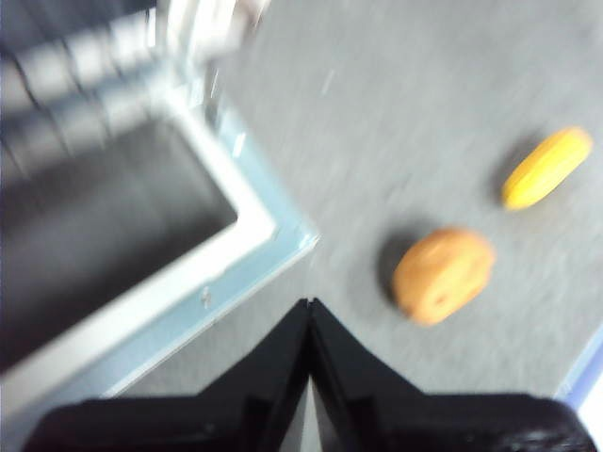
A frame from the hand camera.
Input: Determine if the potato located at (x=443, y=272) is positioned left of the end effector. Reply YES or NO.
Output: NO
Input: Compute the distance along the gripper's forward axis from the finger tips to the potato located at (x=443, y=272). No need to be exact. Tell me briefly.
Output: Estimated 186 mm.
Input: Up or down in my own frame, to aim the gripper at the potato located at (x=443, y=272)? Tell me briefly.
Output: Move the gripper down.
